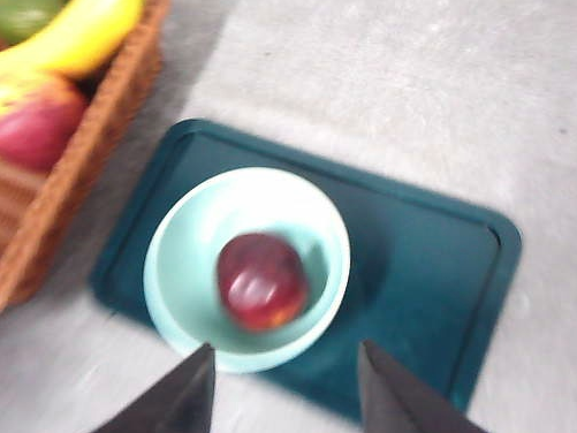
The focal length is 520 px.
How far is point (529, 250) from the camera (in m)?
0.333
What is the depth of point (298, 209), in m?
0.331
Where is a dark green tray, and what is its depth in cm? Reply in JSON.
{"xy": [434, 258], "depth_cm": 33.9}
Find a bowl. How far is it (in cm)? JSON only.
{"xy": [253, 198], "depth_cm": 34.0}
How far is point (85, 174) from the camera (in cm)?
38.2
